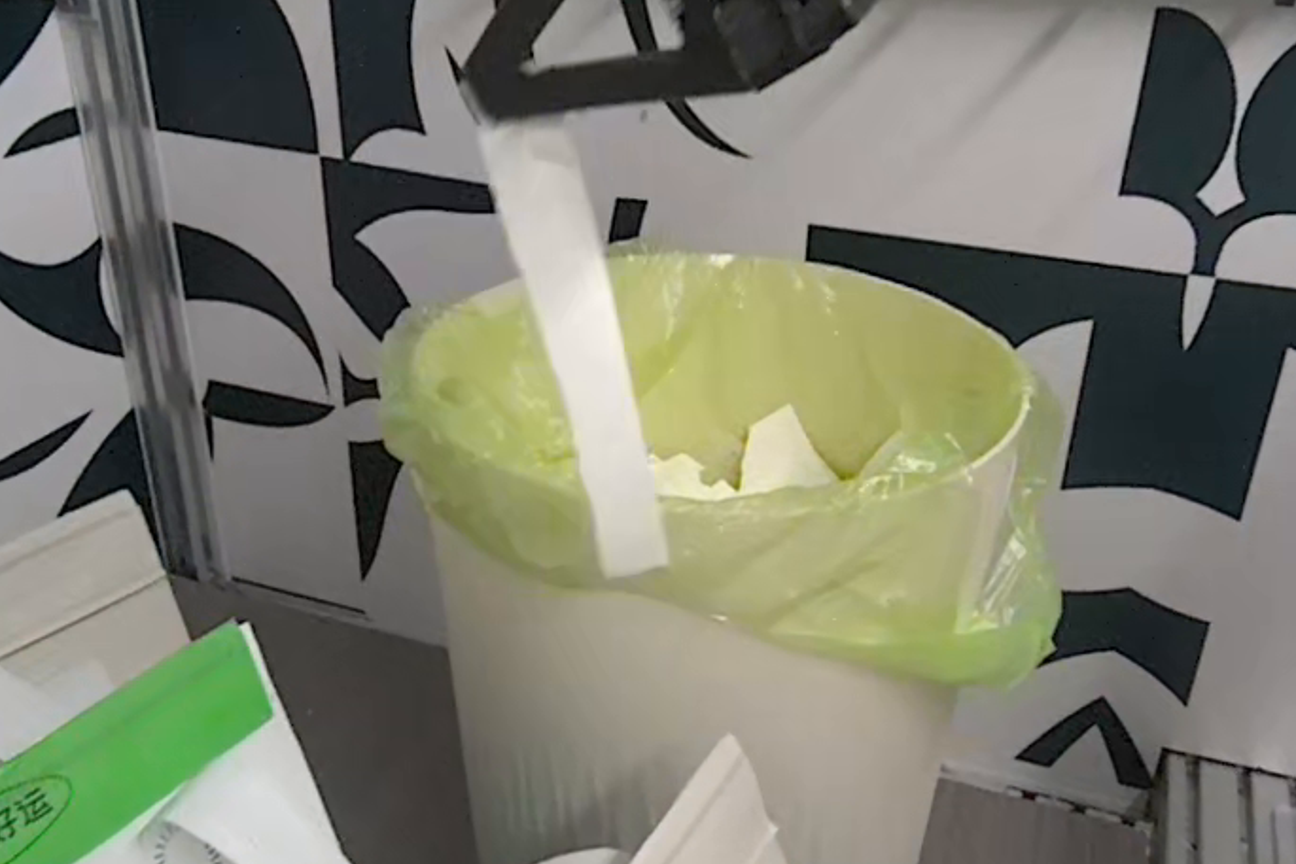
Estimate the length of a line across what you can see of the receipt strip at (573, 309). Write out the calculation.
Real size ≈ 14.8 cm
Edges: (520, 123), (649, 572)
Size in the image = sqrt((649 - 520)^2 + (572 - 123)^2) = 467 px
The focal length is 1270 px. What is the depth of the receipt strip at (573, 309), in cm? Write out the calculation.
Depth = focal length * real size / size in the image = 1270 * 14.8 / 467 = 40.2 cm
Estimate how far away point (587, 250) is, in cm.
36.7
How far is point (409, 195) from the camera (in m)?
0.817
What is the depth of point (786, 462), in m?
0.667
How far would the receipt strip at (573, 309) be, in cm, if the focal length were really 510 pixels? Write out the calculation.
Depth = focal length * real size / size in the image = 510 * 14.8 / 467 = 16.2 cm
